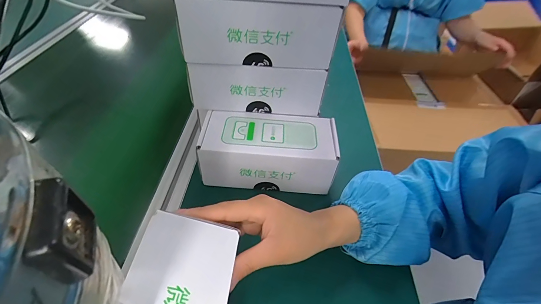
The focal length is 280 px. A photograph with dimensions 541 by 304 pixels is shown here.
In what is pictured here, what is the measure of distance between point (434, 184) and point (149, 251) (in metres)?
0.31

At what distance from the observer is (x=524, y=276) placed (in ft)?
0.69

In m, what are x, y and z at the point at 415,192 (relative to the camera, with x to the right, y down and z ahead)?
(0.172, 0.048, 0.326)

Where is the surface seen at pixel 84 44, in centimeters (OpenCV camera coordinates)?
(-50.4, -29.0, 74.6)

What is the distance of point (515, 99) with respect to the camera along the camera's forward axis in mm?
1153

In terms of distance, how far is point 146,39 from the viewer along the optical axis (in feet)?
2.39

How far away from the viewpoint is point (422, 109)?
32.24 inches

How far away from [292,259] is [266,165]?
13.0cm

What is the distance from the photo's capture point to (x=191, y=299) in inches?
7.84

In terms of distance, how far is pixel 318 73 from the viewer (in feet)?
1.19

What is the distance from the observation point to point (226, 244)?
23.5cm

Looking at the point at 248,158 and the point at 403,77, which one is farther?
the point at 403,77

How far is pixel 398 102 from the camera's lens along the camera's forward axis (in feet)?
2.65

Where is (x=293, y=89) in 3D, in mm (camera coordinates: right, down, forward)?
(32, -86, 380)

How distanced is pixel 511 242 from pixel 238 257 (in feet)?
0.74

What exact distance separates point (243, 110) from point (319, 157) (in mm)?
135

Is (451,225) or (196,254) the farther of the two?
(451,225)

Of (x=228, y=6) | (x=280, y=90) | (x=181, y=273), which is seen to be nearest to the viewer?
(x=181, y=273)

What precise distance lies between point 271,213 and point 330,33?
23.7 cm

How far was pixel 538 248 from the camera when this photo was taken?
206mm

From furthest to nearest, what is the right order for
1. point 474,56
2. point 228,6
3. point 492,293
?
point 474,56
point 228,6
point 492,293

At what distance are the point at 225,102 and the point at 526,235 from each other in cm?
34.6

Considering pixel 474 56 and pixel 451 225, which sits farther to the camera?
pixel 474 56
